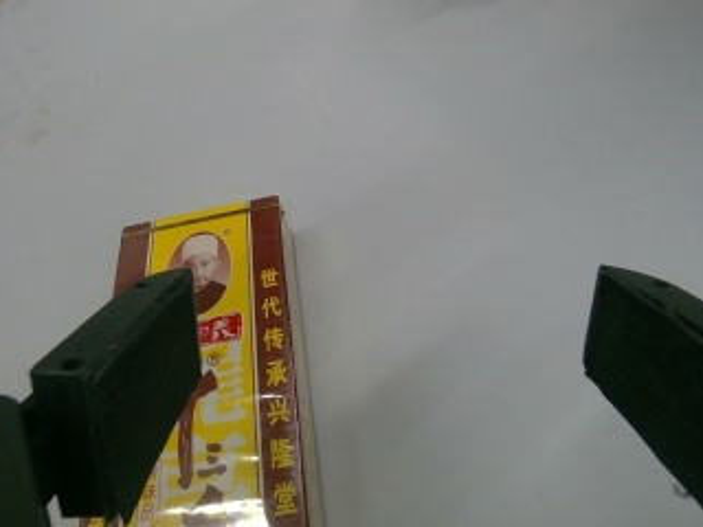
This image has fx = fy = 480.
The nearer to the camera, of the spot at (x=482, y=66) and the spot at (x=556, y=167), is the spot at (x=556, y=167).
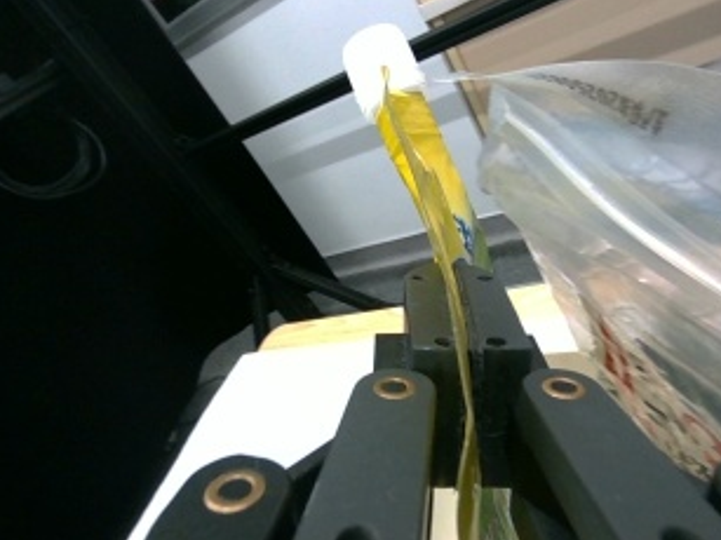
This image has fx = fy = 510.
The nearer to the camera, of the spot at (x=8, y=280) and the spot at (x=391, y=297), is the spot at (x=8, y=280).
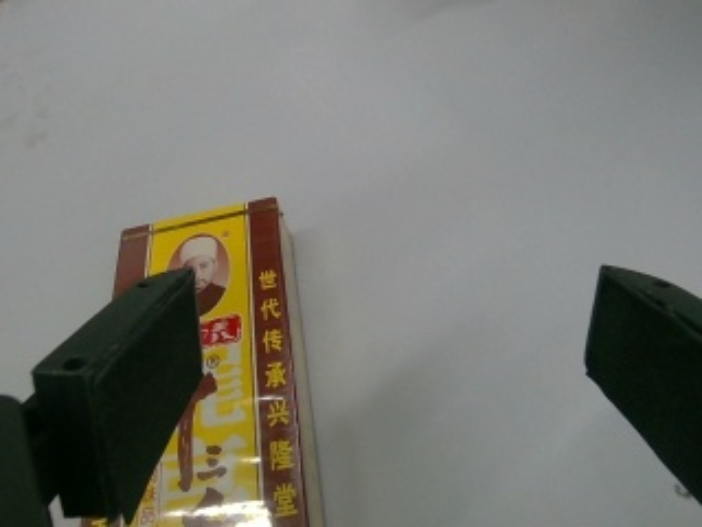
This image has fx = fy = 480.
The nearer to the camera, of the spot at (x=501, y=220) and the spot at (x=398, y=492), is the spot at (x=398, y=492).
